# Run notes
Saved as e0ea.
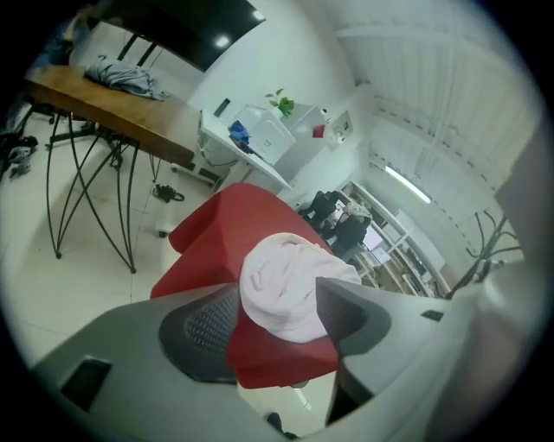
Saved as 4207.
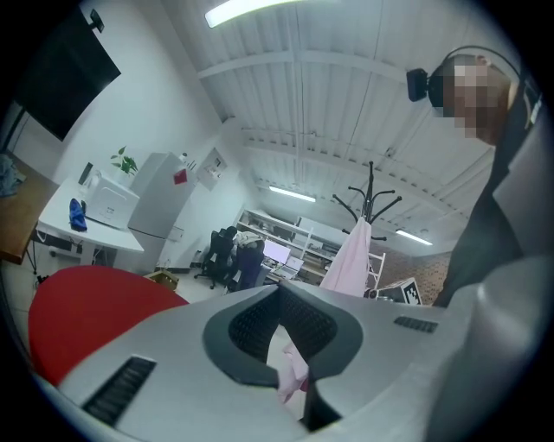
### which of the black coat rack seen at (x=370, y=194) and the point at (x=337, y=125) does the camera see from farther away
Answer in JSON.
{"estimate": "point at (x=337, y=125)"}

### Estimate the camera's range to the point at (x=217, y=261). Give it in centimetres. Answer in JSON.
{"estimate_cm": 211}

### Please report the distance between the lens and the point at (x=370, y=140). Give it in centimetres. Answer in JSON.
{"estimate_cm": 138}

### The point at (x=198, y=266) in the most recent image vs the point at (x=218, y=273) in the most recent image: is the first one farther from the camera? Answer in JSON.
{"estimate": true}

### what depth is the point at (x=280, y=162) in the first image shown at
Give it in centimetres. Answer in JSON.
{"estimate_cm": 131}

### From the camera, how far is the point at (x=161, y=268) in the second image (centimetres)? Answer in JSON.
{"estimate_cm": 149}

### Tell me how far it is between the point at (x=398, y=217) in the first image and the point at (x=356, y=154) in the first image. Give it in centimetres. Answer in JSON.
{"estimate_cm": 273}

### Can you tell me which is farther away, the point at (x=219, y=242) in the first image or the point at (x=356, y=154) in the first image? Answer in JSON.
{"estimate": "point at (x=356, y=154) in the first image"}

